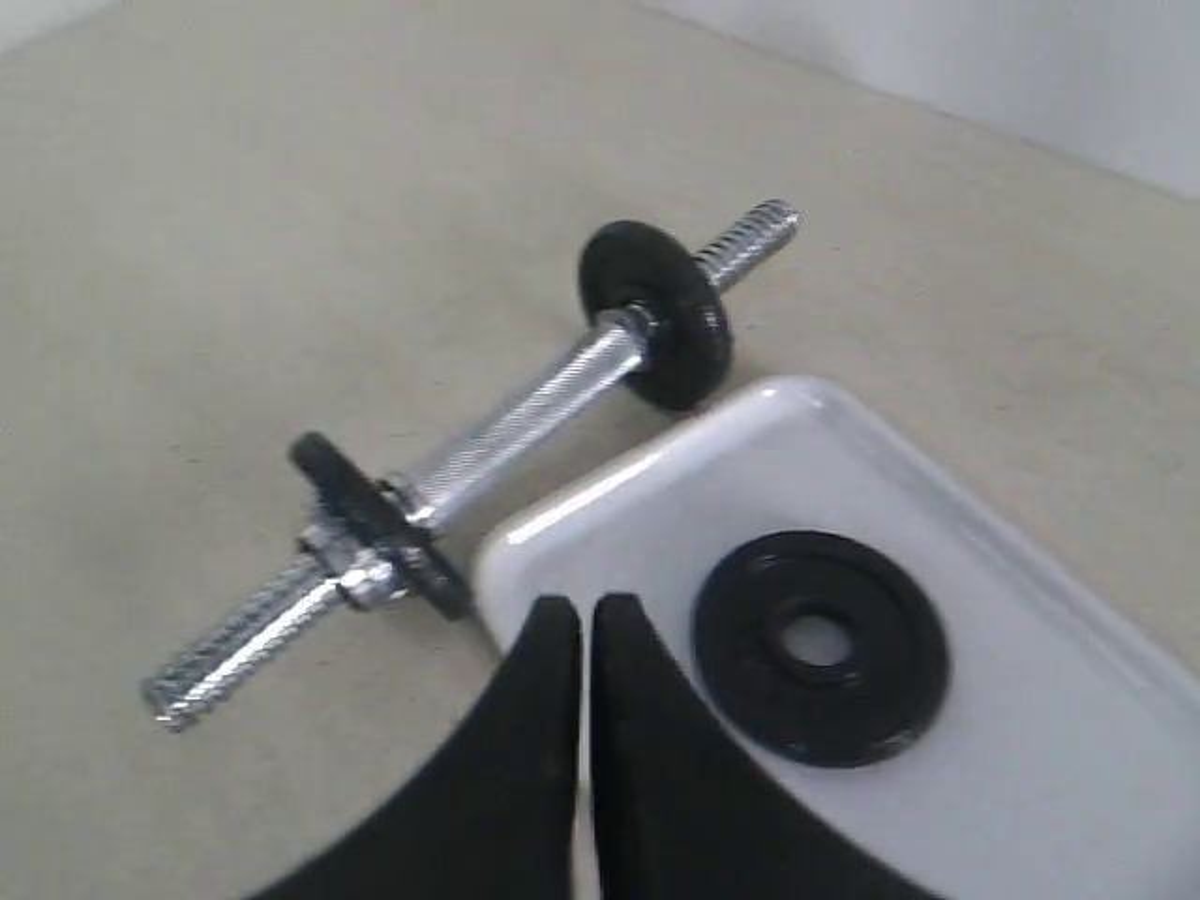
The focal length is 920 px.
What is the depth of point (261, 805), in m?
0.344
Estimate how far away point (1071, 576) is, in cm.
36.9
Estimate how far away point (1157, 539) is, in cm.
37.8
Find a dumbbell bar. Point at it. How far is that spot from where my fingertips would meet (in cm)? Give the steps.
Where the fingertips would meet: at (592, 657), depth ≈ 12.0 cm
Dumbbell bar: at (660, 338), depth ≈ 41.2 cm
Ahead = object depth − fingertip depth = 41.2 − 12.0 = 29.2 cm
Right of the fingertips ≈ 2.9 cm
Down from the fingertips ≈ -6.5 cm
Total distance = √(ahead² + right² + down²) = √(29.2² + 2.9² + (-6.5)²) = 30.1 cm
